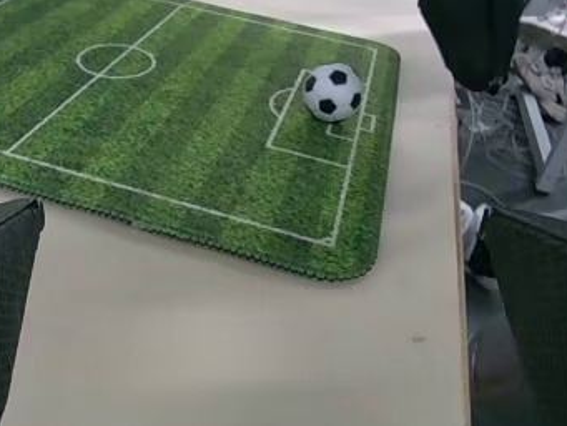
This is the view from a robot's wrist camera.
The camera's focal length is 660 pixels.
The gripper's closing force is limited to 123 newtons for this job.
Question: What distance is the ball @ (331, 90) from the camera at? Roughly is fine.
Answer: 253 mm

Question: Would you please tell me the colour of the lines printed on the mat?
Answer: The lines on the mat are white.

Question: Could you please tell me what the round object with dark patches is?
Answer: It is a small toy soccer ball.

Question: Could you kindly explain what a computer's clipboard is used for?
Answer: It temporarily holds copied or cut data so that it can be pasted elsewhere.

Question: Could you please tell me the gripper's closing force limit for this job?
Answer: 123 newtons

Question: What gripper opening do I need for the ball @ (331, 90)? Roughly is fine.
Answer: 22 mm

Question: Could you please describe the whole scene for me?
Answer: A mat printed like a sports pitch lies on a pale tabletop, with a ball resting on it near one end. Dark gripper parts show at the edges of the view, and a cluttered floor with cables is visible beyond the table.

